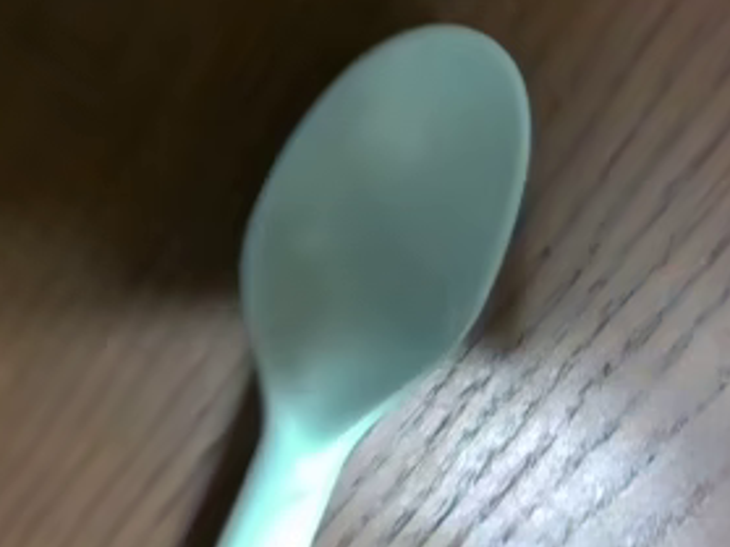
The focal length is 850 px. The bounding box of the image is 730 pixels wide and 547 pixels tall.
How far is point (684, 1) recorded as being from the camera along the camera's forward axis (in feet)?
0.38

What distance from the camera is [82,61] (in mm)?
110

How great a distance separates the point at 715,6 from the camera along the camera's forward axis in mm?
117

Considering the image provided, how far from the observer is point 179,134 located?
114 mm

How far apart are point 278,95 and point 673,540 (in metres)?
0.10

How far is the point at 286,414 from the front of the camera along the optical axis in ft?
0.39

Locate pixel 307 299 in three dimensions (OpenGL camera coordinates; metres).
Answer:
(-0.008, -0.003, -0.112)

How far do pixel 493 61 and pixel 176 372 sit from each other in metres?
0.06

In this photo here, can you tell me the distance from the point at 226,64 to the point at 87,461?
64 millimetres

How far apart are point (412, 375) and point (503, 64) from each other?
1.66 inches

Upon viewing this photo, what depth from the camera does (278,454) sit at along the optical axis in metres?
0.12

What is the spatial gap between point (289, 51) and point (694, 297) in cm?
6.8

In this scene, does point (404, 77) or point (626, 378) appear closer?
point (404, 77)

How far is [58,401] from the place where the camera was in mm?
124

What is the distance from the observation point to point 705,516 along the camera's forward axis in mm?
141

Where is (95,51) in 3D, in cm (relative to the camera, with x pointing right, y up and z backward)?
(-3.6, 2.9, -11.0)

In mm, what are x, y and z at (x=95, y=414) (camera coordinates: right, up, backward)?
(-41, -22, -125)

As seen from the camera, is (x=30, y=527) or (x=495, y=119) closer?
(x=495, y=119)

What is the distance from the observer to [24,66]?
0.11 metres
